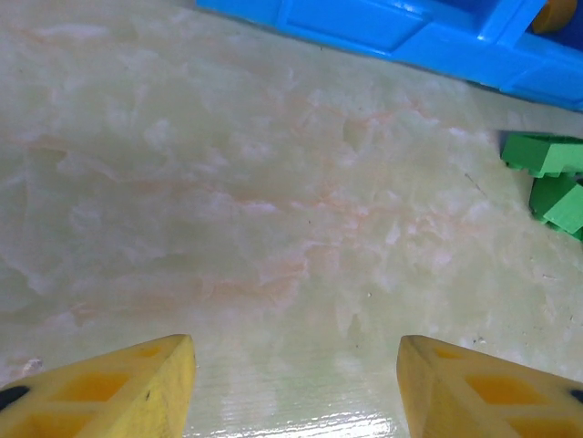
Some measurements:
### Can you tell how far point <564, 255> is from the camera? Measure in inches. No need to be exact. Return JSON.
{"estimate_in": 10}

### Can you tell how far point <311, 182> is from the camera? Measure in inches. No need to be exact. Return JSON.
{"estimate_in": 8}

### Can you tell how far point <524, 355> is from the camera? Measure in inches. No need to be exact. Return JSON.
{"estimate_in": 9}

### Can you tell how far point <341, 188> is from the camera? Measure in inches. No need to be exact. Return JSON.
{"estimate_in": 8}

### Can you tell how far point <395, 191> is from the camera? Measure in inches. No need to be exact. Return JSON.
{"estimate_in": 9}

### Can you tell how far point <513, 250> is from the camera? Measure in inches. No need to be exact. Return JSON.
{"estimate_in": 10}

